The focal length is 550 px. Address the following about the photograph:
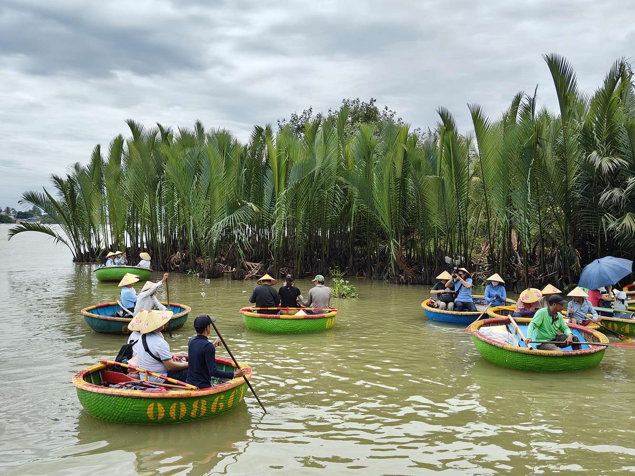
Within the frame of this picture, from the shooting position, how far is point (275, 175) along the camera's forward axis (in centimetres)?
1902

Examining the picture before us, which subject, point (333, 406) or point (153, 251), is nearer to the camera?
point (333, 406)

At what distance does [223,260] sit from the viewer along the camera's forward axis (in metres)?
20.7

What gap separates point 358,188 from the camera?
18484 mm

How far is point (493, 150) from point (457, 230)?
3.50m

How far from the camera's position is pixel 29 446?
5219 mm

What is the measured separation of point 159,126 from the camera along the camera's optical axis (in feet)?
81.3

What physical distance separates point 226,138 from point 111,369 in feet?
52.6

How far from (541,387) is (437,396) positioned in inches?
57.8

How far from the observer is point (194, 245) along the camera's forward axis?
2138 cm

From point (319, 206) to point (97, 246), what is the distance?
1182cm

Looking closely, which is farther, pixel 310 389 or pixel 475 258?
pixel 475 258

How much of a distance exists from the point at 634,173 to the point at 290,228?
35.5ft

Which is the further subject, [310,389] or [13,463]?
[310,389]

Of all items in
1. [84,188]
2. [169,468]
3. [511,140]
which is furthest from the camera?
[84,188]

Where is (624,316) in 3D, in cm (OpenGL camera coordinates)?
(569, -146, -1024)

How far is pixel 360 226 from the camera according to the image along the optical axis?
20453mm

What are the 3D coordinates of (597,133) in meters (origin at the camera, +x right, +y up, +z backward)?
(7.07, 2.66, -13.97)

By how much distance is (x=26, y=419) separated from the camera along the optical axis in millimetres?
5910

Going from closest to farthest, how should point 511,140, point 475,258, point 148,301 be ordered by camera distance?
1. point 148,301
2. point 511,140
3. point 475,258

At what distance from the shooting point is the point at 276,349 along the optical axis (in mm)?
9156

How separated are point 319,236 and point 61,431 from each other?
621 inches

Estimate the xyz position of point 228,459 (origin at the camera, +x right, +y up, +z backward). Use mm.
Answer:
(-797, -1994, -4969)
